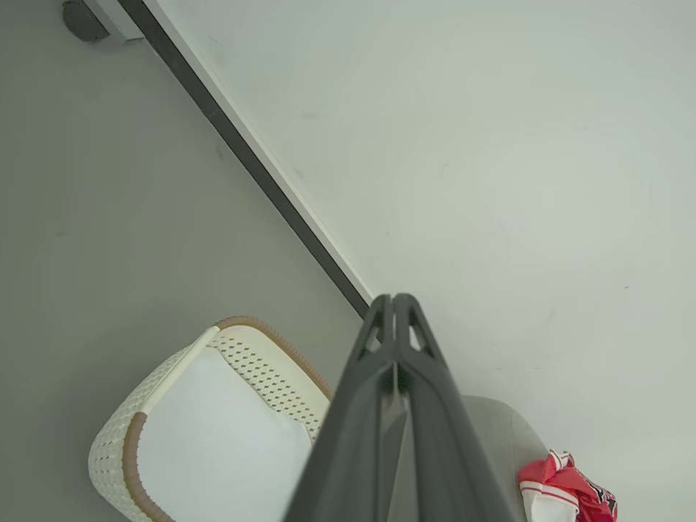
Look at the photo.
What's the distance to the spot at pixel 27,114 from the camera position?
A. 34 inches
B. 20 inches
B. 20 inches
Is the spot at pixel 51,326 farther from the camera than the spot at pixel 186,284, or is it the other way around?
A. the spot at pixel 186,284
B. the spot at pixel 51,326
A. the spot at pixel 186,284
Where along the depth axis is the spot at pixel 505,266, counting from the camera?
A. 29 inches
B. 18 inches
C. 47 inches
A. 29 inches
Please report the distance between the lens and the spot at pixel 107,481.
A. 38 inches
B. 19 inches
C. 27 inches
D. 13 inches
D. 13 inches
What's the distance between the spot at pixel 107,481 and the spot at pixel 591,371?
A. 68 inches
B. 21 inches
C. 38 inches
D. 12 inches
C. 38 inches
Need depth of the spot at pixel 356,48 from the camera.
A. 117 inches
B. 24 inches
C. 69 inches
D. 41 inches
B. 24 inches
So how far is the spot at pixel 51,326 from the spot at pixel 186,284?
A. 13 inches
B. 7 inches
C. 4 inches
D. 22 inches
B. 7 inches
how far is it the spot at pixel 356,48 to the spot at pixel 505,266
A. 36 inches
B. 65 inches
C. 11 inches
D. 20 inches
D. 20 inches
